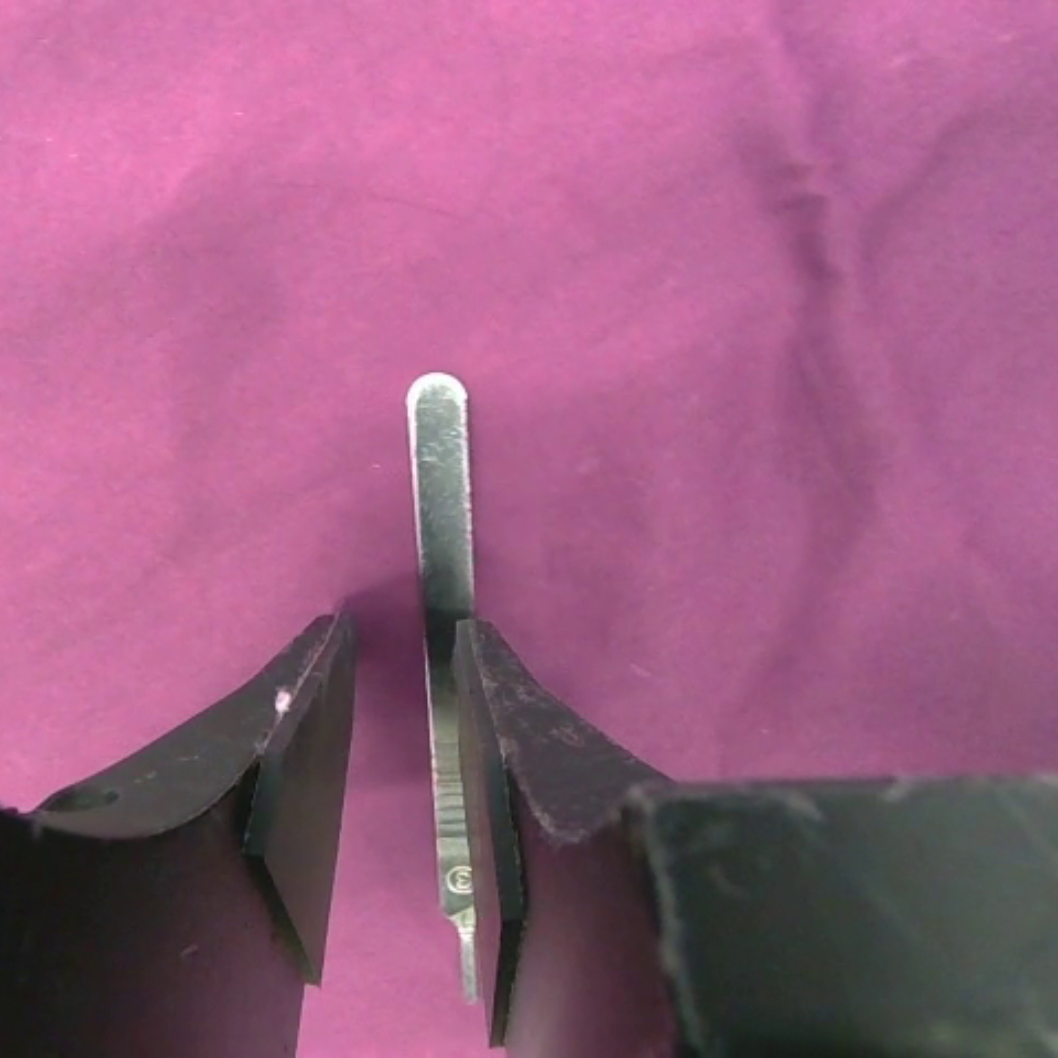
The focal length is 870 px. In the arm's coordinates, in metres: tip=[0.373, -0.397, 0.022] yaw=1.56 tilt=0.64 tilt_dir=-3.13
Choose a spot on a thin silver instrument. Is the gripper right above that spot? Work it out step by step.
Thin silver instrument: at (437, 402)
Where the gripper would land: (403, 630)
Gap right in the picture ≈ 0.007 m
Gap up in the picture ≈ 0.040 m
Picture right, in the arm's axes = (cos(yaw), sin(yaw)) = (cos(1.56), sin(1.56)) = (0.011, 1.000)
Picture up, in the arm's axes = (-sin(yaw), cos(yaw)) = (-1.000, 0.011)
Move = gap right × picture right + gap up × picture up = 0.007 × (0.011, 1.000) + 0.040 × (-1.000, 0.011) = (-0.040, 0.007) m
Goal = tip + move = (0.373, -0.397) + (-0.040, 0.007) = (0.333, -0.390) m
Length of the move = √((-0.040)² + 0.007²) = 0.041 m
Lined up (within 0.02 m)? 0.041 ≥ 0.02, so no
